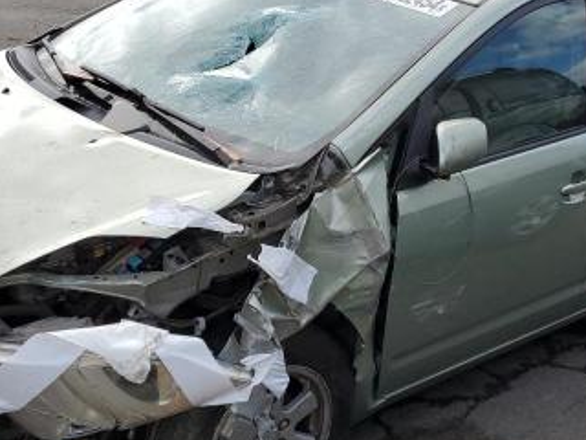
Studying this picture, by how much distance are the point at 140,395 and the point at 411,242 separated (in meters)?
1.00

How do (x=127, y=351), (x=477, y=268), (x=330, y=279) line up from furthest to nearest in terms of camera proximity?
(x=477, y=268), (x=330, y=279), (x=127, y=351)

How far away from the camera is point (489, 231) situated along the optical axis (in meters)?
3.06

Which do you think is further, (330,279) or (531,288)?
(531,288)

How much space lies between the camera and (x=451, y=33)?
3.04 meters

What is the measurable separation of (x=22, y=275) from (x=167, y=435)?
59 centimetres

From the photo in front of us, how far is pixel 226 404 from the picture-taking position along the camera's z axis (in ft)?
8.03

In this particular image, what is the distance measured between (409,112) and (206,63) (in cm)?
83

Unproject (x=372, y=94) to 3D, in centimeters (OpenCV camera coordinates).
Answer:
(25, -40, 291)

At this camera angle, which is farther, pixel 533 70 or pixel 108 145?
pixel 533 70

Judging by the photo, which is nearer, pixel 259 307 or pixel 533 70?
pixel 259 307

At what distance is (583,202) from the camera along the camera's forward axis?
3.40 m

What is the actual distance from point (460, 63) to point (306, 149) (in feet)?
2.07

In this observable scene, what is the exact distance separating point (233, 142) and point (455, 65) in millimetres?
771

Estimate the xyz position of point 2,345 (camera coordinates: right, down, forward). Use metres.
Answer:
(-0.69, 0.30, 2.19)

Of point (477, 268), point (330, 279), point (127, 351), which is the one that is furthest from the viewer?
point (477, 268)

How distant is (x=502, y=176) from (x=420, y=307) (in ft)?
1.75

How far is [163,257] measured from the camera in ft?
8.13

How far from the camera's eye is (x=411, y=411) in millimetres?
3515

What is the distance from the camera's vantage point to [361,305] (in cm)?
272

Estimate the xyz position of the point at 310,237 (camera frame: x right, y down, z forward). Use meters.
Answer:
(0.05, 0.05, 2.57)

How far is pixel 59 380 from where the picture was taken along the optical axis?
2137mm

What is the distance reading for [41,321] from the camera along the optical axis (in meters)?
2.34
